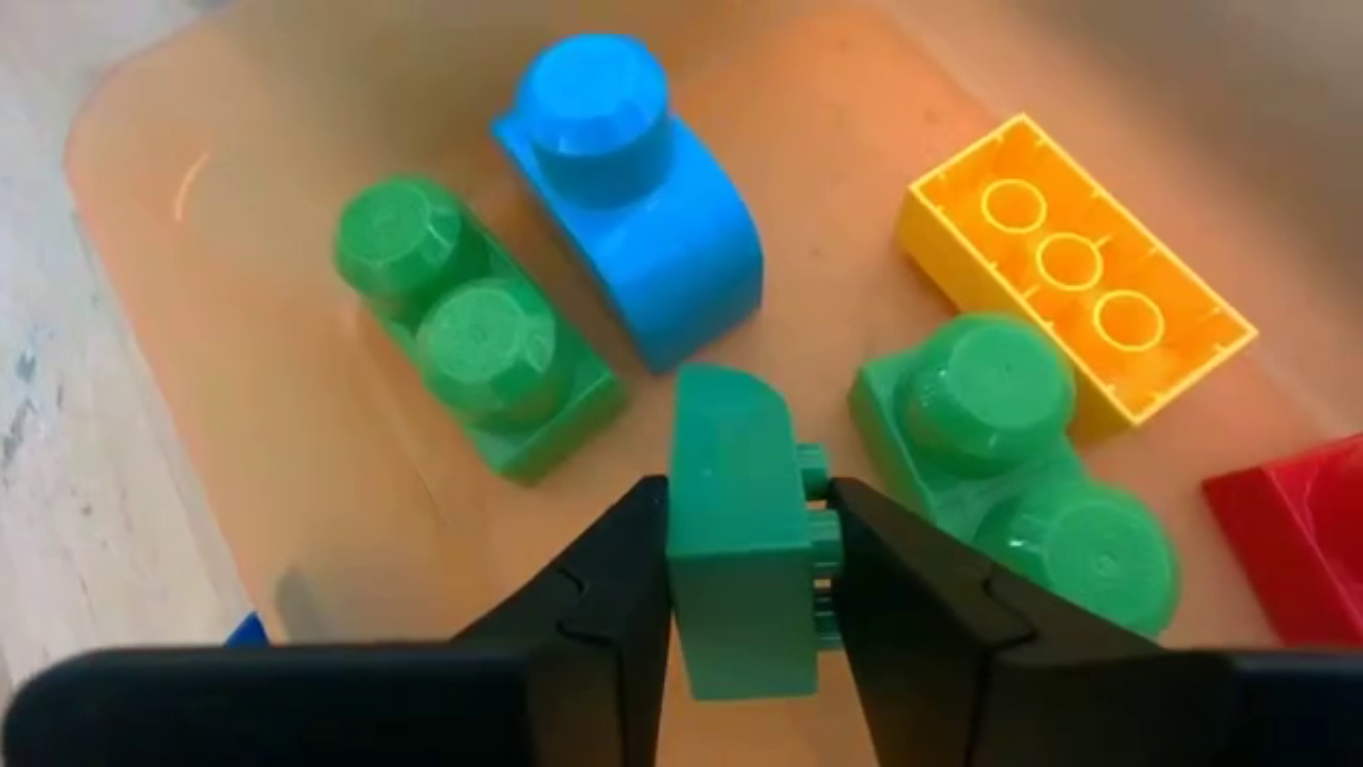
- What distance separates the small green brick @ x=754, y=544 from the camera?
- 86 mm from the camera.
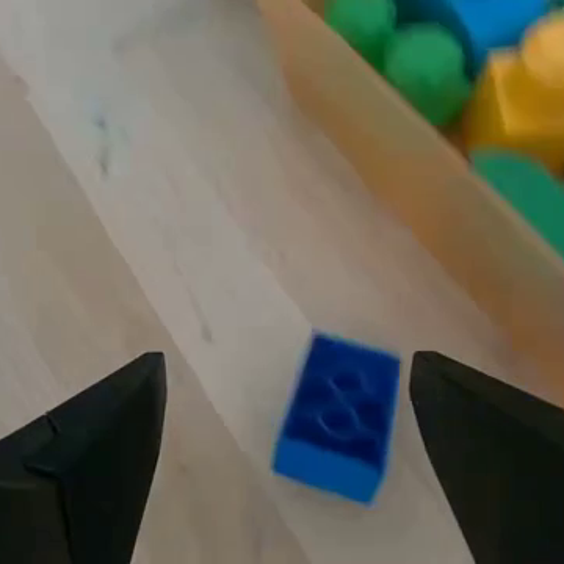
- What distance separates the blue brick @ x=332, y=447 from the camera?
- 148 mm from the camera.
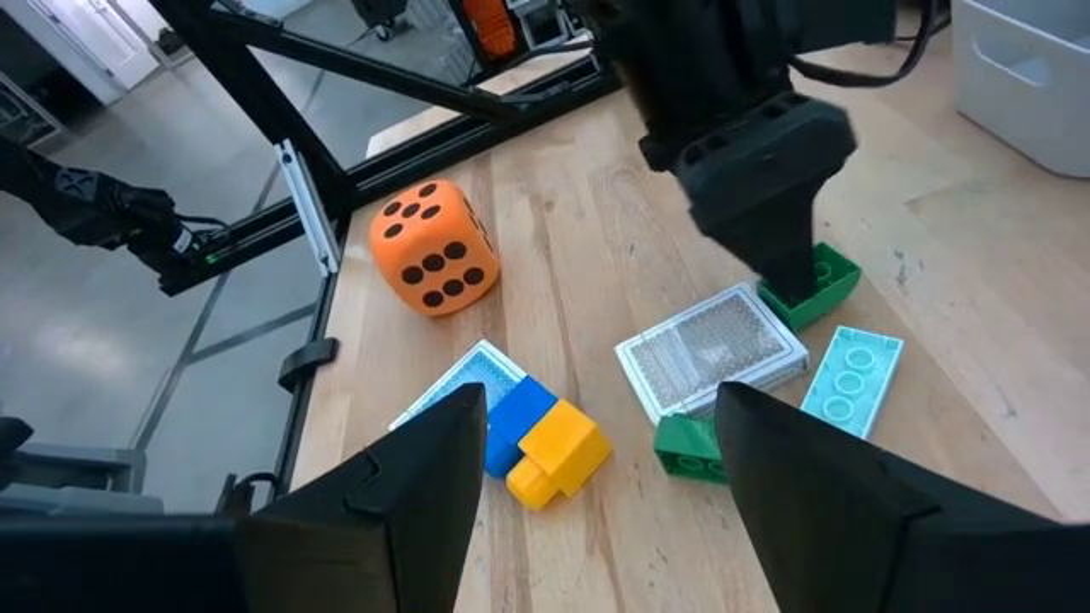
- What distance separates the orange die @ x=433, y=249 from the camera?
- 413 mm from the camera.
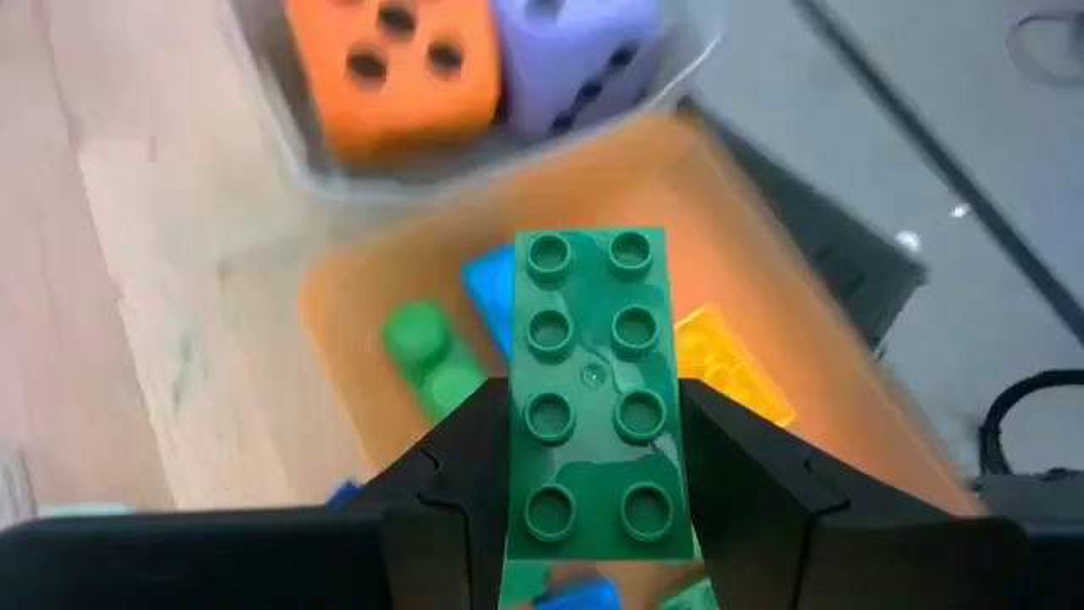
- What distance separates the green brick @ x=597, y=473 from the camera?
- 92 mm from the camera.
